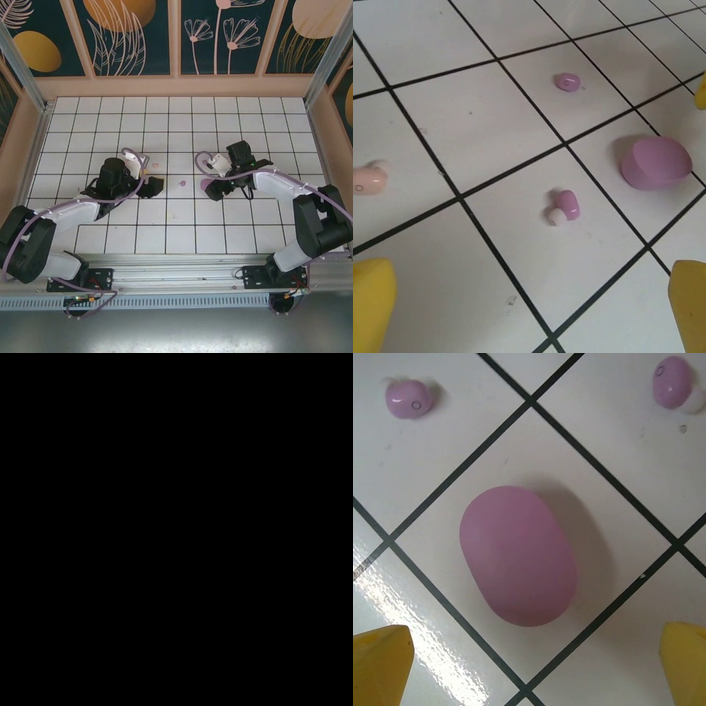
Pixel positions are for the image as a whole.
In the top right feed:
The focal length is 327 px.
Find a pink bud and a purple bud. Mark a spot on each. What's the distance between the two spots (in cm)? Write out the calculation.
Pink bud: at (367, 178), depth ≈ 19.0 cm
Purple bud: at (564, 203), depth ≈ 22.1 cm
Offset in the image plane ≈ 12.0 cm
Depth offset = 22.1 - 19.0 = 3.1 cm
Total distance = sqrt(offset in the image plane^2 + depth offset^2) = sqrt(12.0^2 + 3.1^2) = 12.4 cm
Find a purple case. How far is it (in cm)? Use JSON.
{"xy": [657, 163], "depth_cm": 25.6}
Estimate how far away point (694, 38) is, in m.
0.449
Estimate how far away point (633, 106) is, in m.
0.323
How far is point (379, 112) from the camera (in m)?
0.225
